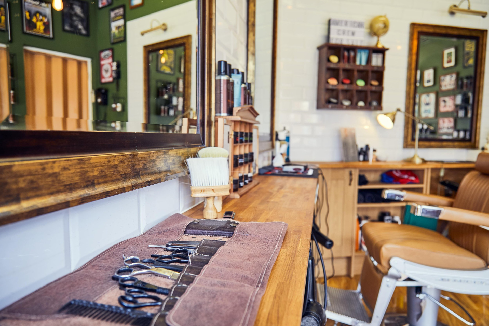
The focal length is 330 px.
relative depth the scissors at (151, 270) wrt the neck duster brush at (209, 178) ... -0.27 m
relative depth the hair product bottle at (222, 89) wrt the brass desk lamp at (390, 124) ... -1.10 m
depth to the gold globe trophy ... 2.39 m
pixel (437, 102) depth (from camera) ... 2.61 m
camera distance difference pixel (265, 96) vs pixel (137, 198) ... 1.50 m
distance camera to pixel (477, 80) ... 2.63 m
